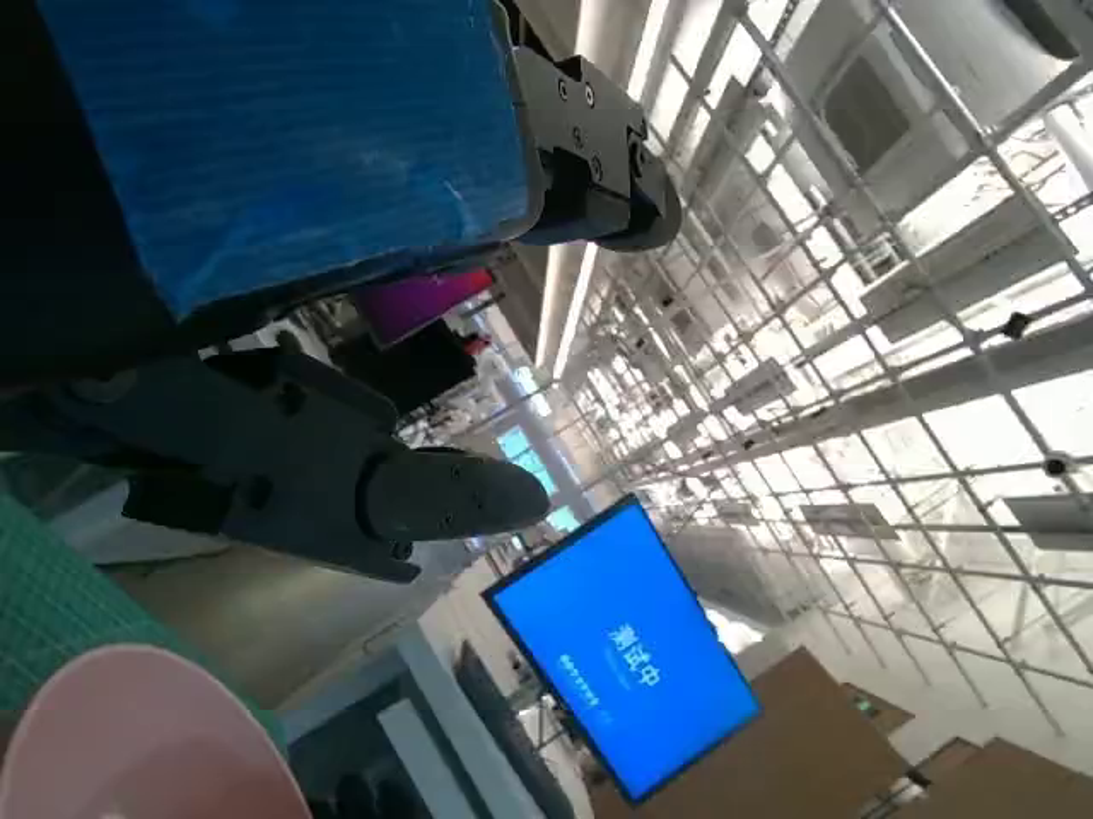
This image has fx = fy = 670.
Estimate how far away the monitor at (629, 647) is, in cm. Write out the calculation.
Physical span ≈ 45.7 cm
Edge pixels: (557, 545), (705, 754)
Span in pixels = √((705 - 557)² + (754 - 545)²) = 256 px
Distance from the camera = focal length × physical span / span in pixels = 670 × 45.7 / 256 = 119.6 cm
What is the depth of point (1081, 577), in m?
3.296
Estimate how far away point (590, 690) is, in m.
1.135
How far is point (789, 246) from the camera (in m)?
4.038
